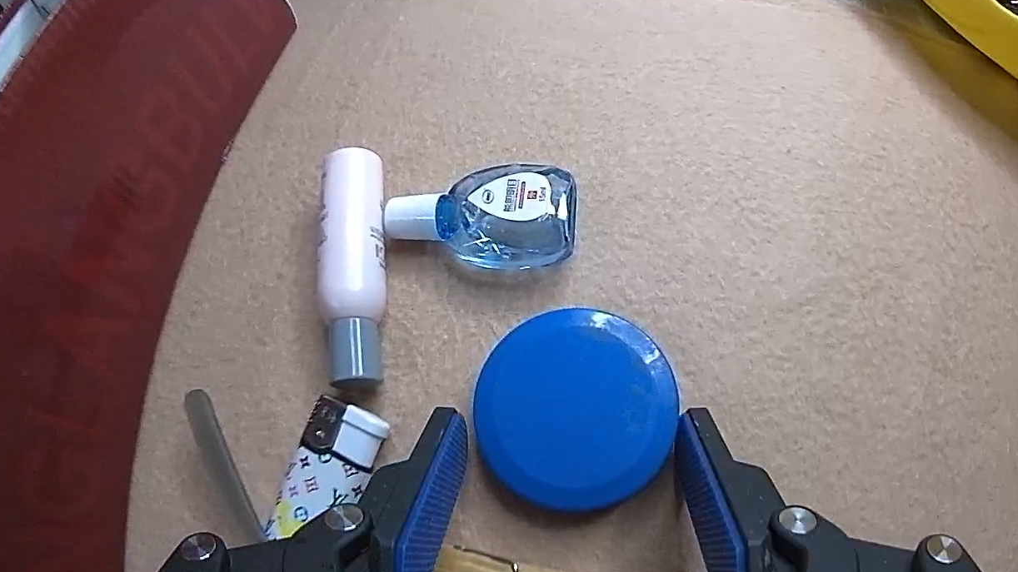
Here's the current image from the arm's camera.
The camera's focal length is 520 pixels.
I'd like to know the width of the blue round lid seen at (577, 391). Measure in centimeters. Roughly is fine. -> 5 cm
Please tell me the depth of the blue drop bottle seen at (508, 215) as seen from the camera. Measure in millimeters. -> 137 mm
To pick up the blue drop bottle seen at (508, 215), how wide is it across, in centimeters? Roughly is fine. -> 3 cm
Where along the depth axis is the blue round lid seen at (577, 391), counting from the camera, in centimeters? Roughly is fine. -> 12 cm
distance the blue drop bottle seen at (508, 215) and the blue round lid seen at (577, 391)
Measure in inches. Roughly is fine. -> 2 in
